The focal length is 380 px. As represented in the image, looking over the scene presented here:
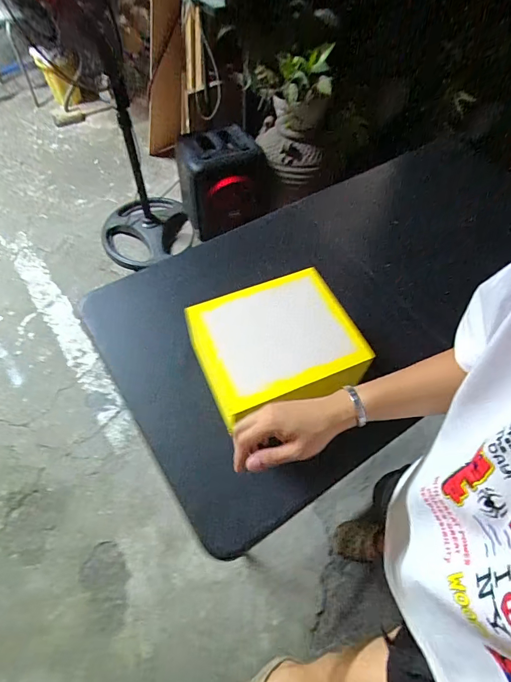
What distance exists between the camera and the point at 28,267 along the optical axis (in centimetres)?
179.9

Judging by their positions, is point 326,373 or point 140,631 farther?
point 140,631

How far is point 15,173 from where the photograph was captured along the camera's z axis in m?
2.192

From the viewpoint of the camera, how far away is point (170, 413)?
76.1cm

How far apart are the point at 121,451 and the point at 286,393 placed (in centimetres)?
99.2

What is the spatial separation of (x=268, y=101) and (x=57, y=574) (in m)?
1.763

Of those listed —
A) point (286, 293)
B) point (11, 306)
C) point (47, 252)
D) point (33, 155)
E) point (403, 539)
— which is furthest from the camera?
point (33, 155)

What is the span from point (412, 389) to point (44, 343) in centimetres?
156.1

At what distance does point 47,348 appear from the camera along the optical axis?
62.72 inches

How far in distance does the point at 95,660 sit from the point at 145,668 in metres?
0.141

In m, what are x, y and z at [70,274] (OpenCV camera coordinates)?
(-0.866, -0.312, 1.806)

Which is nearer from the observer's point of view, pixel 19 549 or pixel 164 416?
pixel 164 416

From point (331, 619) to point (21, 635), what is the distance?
89.8cm

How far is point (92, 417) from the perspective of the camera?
1.452 m

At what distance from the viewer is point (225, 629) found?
1123mm

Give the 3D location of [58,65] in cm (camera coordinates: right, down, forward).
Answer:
(-69.2, -96.7, 135.2)

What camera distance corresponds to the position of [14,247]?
187.4cm

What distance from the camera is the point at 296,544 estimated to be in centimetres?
126.4

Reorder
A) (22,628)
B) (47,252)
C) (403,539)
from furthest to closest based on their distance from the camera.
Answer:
(47,252) → (22,628) → (403,539)

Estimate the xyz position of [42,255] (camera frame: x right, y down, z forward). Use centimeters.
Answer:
(-103.2, -41.4, 186.5)

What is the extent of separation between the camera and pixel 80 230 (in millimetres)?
1992

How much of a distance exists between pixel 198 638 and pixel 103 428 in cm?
74.6

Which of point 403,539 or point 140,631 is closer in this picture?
point 403,539
